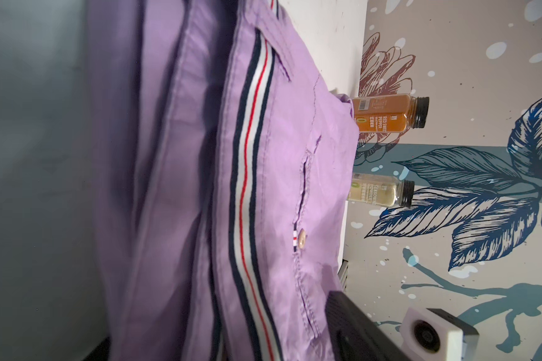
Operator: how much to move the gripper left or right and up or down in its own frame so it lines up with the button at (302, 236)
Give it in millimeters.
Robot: 48 to the right, then 32 down
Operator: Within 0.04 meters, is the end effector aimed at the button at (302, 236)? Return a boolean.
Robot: false
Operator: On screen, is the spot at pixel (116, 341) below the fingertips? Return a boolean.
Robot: true
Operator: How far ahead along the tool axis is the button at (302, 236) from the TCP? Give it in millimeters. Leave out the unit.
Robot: 77
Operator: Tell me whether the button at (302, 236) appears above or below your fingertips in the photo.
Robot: above
